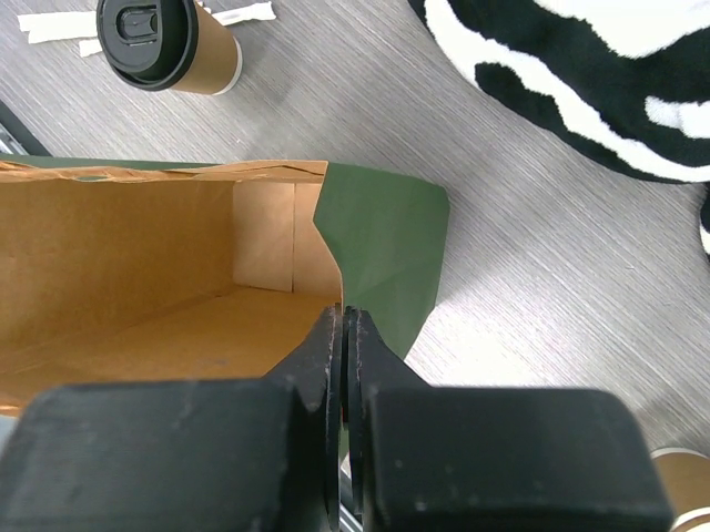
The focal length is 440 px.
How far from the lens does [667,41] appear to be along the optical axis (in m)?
0.22

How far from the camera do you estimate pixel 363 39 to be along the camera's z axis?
37.7cm

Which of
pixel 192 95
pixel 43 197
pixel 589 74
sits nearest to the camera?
pixel 43 197

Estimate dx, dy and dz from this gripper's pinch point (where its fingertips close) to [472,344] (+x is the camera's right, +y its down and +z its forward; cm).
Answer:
(10.6, 5.3, 24.0)

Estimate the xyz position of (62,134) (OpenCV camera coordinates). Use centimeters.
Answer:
(-33.7, -15.0, 49.3)

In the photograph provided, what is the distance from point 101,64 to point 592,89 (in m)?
0.48

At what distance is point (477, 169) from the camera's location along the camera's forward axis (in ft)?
1.20

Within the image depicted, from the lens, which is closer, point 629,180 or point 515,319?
point 629,180

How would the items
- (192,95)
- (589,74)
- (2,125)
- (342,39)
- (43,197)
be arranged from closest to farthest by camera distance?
(43,197) < (589,74) < (342,39) < (192,95) < (2,125)

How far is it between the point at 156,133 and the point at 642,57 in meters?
0.43

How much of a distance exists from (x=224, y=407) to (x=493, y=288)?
36.6cm

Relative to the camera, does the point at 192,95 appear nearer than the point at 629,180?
No

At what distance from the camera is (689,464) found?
12.82 inches

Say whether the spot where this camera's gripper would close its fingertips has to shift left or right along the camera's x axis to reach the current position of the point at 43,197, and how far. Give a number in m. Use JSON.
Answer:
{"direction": "left", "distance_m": 0.172}

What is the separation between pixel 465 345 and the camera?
1.283 ft

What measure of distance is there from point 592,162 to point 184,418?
0.38 m

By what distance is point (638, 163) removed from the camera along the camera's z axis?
0.30m

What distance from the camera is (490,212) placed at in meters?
0.37

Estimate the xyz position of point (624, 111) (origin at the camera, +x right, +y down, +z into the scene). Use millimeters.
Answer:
(173, -100, 278)

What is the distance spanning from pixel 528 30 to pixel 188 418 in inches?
13.33

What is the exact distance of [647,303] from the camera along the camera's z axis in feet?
1.12

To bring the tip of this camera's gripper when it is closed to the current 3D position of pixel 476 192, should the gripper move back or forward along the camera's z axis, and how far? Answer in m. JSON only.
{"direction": "forward", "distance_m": 0.219}

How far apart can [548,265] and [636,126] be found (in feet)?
0.40

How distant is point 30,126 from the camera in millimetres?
506

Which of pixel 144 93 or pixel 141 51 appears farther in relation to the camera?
pixel 144 93

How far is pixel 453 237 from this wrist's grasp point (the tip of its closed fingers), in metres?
0.25

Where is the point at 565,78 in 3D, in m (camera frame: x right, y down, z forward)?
(0.142, -0.128, 0.294)
